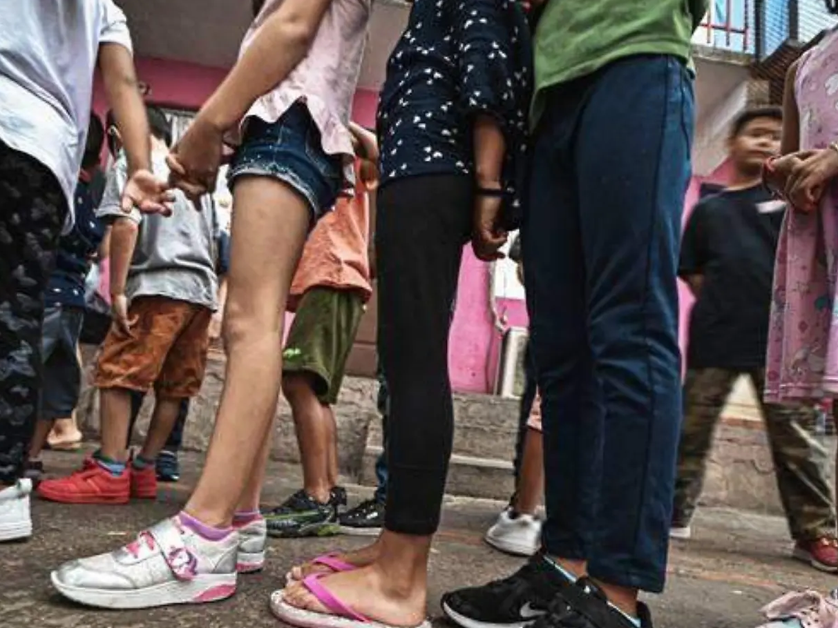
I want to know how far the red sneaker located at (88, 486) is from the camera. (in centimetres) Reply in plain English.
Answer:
Around 159.6 centimeters.
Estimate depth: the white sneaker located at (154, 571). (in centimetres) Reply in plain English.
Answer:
87.2 centimeters, roughly.
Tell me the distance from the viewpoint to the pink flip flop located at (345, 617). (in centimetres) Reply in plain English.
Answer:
Around 86.2 centimeters.
